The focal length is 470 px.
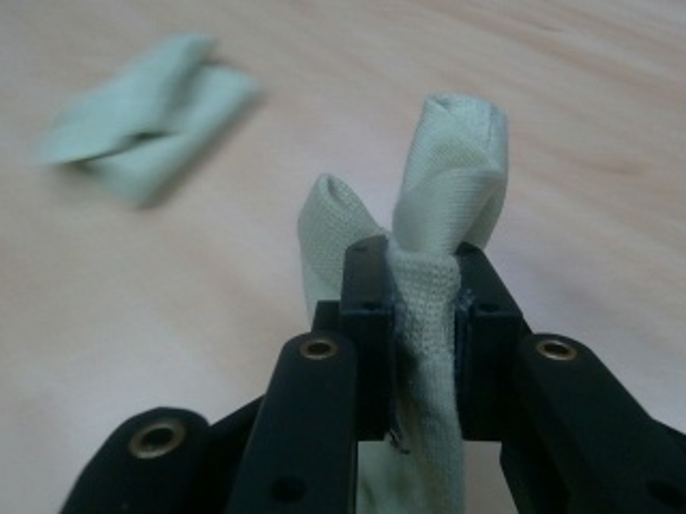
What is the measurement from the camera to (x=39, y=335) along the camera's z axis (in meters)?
0.188

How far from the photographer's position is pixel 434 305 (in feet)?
0.286

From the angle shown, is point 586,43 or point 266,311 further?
point 586,43

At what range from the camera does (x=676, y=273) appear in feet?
0.538

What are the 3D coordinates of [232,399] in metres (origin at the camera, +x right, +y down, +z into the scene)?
(-0.039, 0.050, 0.165)

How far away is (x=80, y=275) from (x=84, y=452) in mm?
74

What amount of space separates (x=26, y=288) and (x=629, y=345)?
0.236 metres

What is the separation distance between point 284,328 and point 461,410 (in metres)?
0.104

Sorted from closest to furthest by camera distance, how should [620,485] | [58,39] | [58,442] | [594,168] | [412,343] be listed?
[620,485]
[412,343]
[58,442]
[594,168]
[58,39]

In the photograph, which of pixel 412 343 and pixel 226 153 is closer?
pixel 412 343

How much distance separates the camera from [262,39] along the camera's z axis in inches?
10.32

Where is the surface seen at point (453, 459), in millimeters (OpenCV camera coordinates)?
(20, 37, 83)

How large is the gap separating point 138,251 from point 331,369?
161mm

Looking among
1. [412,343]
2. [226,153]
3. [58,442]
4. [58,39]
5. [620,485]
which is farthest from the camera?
[58,39]

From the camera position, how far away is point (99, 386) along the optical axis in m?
0.174

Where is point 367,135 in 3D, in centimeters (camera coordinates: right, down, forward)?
(1.2, -5.6, 21.6)

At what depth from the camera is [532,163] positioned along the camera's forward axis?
0.643 feet

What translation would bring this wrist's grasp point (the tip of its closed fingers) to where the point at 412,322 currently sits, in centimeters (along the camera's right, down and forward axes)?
(-0.1, 0.4, -2.4)

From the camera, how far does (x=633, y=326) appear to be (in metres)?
0.157

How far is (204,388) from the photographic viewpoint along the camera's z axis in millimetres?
168

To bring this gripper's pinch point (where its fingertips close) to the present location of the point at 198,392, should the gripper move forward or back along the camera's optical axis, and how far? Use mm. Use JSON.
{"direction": "forward", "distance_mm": 56}

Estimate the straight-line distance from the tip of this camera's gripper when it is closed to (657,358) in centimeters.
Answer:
10.3

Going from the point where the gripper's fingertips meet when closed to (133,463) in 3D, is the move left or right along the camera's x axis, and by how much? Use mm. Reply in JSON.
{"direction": "left", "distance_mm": 38}

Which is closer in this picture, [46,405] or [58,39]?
[46,405]

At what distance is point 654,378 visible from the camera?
0.148 meters

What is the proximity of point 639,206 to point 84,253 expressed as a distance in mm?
232

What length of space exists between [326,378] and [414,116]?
7.00 inches
